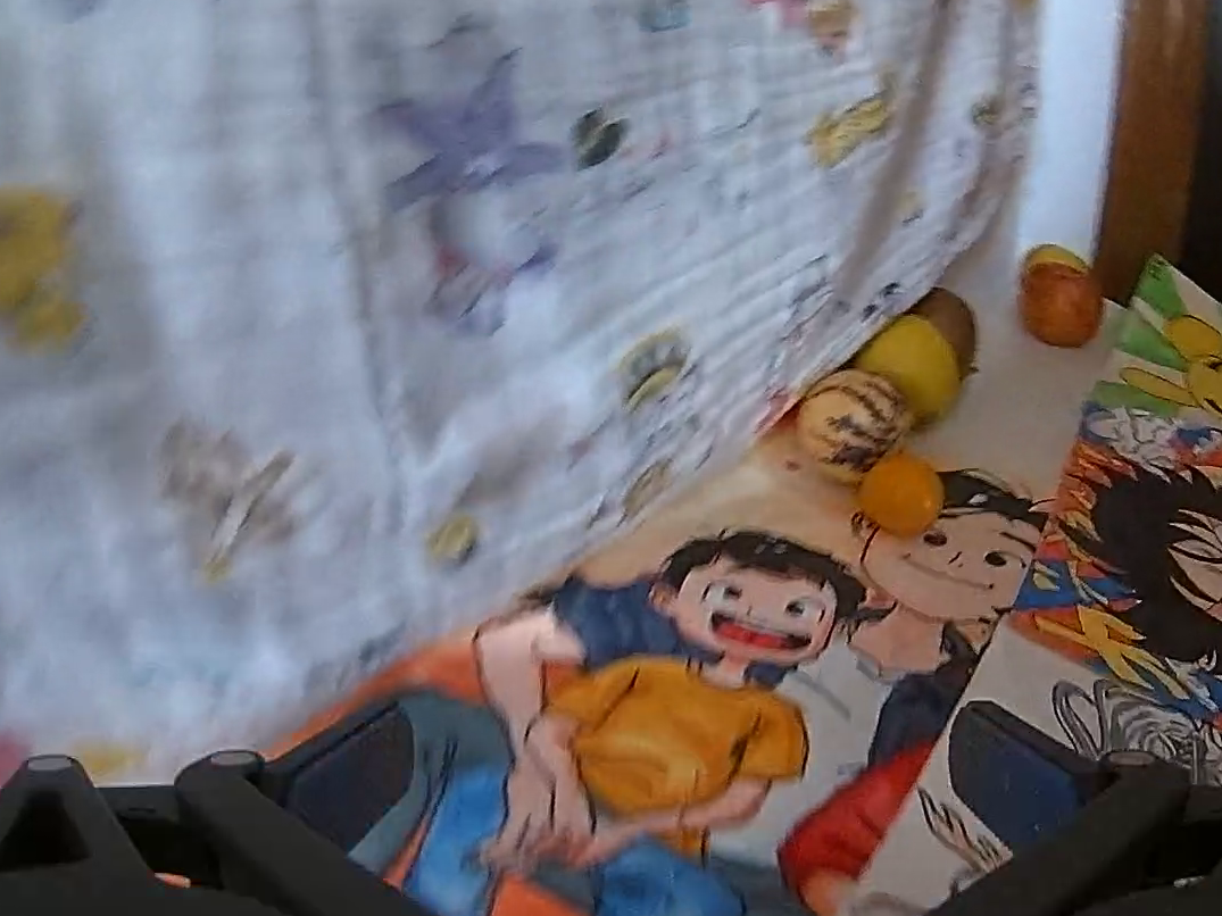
The striped beige melon seen at (x=854, y=415) is roughly 1.8 inches across.
Width-wise, the orange seen at (x=904, y=491) comes in at 1.3 inches.
Looking through the camera, the striped beige melon seen at (x=854, y=415) is about 14.0 inches away.
